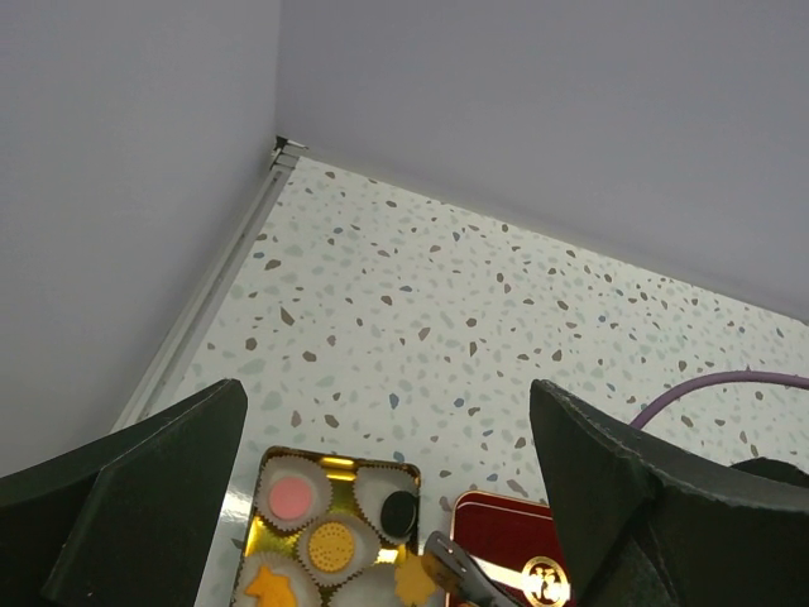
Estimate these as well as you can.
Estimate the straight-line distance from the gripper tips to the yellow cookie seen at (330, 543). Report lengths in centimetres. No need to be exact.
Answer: 42 centimeters
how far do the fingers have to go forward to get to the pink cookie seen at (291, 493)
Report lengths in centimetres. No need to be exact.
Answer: 12 centimeters
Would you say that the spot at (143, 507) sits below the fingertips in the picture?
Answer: Yes
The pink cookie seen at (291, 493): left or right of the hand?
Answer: Left
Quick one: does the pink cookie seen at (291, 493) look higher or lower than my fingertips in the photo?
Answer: Lower
